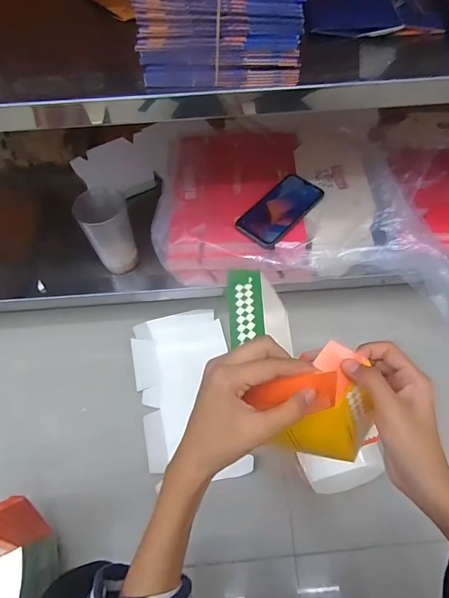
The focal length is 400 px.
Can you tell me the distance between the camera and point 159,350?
2.601 ft

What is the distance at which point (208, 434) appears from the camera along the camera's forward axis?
0.281 m

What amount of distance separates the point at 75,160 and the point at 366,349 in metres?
0.793

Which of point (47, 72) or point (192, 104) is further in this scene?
point (192, 104)

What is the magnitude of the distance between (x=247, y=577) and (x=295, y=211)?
57.6 centimetres

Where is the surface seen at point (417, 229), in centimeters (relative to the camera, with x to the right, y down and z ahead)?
(34.2, -12.4, 68.8)

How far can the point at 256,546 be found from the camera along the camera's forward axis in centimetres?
63.1

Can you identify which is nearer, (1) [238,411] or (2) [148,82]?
(1) [238,411]

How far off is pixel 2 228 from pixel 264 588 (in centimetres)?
89.1

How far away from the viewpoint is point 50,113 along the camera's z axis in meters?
0.814

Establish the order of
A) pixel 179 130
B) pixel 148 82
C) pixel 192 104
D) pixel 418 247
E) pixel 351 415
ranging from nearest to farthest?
pixel 351 415 → pixel 148 82 → pixel 418 247 → pixel 179 130 → pixel 192 104

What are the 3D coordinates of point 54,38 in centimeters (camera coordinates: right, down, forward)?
(-29.4, -45.4, 67.8)

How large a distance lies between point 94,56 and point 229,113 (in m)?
0.334

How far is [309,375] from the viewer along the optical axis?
0.988ft

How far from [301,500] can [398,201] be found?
0.532 m

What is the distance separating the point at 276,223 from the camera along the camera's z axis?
0.678 meters

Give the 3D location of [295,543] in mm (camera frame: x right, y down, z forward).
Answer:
(108, 364, 620)

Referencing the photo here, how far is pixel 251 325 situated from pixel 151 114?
0.958 meters

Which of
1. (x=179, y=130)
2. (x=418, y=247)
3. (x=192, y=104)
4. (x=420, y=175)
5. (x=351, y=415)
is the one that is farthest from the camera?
(x=192, y=104)

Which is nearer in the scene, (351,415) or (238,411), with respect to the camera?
(238,411)

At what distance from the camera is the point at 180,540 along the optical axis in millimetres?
293

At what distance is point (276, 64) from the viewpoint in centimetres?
39.1

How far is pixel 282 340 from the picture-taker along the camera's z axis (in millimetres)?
472
